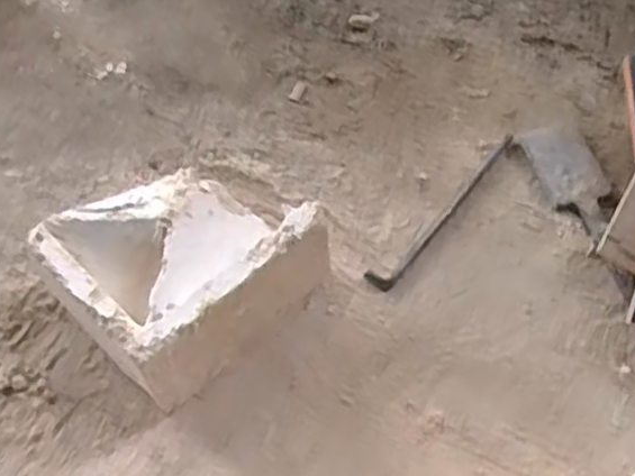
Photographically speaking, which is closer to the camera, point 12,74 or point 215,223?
point 215,223

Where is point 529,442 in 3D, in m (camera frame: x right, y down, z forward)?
(0.181, 0.175, 0.643)

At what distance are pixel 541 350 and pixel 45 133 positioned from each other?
558mm

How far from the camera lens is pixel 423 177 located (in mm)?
782

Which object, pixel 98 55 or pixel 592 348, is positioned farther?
pixel 98 55

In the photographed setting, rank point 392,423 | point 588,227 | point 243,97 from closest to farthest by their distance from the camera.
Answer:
point 392,423
point 588,227
point 243,97

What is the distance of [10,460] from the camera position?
0.635 metres

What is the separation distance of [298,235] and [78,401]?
0.240m

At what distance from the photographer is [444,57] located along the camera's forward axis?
87.9 centimetres

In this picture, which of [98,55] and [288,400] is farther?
[98,55]

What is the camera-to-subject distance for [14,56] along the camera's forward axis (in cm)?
87.7

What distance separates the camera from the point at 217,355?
65.2cm

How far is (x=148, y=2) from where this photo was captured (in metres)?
0.921

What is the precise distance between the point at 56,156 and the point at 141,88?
0.400 feet

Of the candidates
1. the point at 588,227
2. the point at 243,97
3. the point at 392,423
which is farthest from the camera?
the point at 243,97

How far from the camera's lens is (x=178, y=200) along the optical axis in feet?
2.219

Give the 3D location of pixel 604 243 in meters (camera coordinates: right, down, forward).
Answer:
(0.271, 0.005, 0.711)

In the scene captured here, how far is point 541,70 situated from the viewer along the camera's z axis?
2.806 ft

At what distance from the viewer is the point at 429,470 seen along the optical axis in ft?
2.053

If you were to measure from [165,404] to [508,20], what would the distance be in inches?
23.47

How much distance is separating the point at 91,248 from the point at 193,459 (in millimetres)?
200

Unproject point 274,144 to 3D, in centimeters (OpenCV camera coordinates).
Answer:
(-4.6, -10.1, 82.5)

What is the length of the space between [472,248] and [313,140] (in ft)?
0.701
